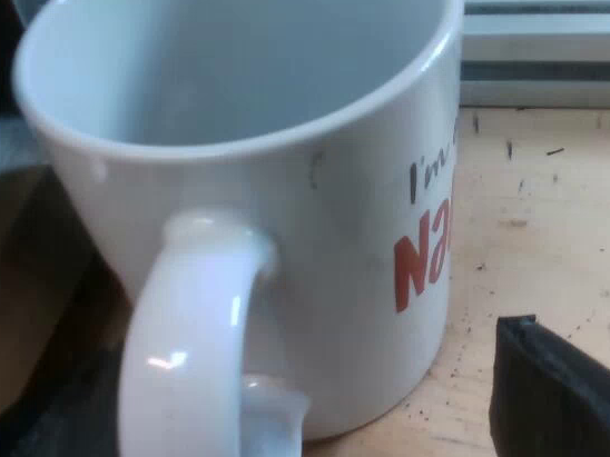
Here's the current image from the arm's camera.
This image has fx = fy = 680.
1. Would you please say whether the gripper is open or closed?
The gripper appears to be open.
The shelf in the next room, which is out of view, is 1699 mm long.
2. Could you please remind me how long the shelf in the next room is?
1699 mm
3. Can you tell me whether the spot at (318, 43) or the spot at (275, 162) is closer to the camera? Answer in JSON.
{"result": "spot at (275, 162)"}
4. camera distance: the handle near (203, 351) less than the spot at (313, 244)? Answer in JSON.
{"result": true}
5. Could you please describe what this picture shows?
A white mug with dark and red lettering is seen up close on a light, wood-like surface with dark marks.
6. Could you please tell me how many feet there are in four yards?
12 feet
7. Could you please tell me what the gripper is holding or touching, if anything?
Nothing that can be seen
